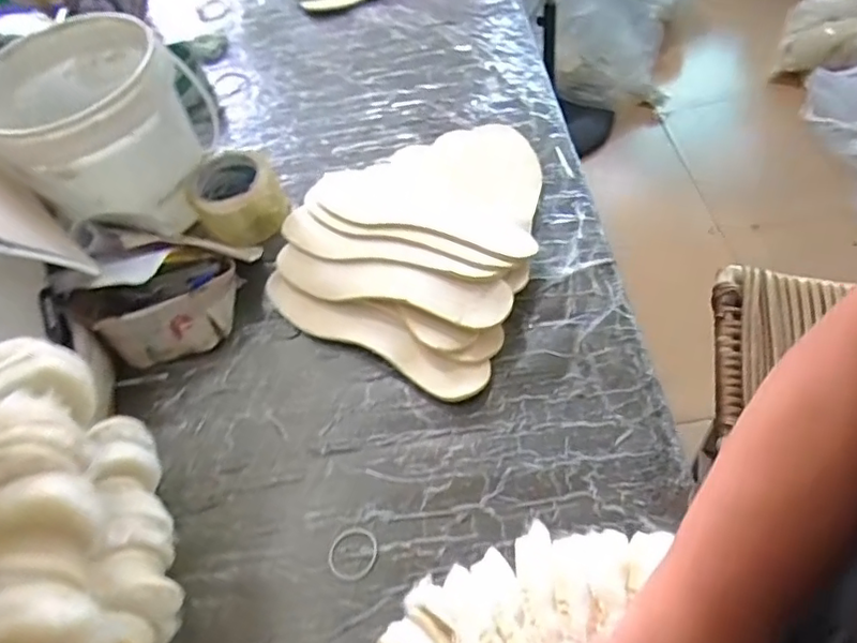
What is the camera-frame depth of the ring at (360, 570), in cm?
53.8
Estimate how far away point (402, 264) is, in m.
0.684
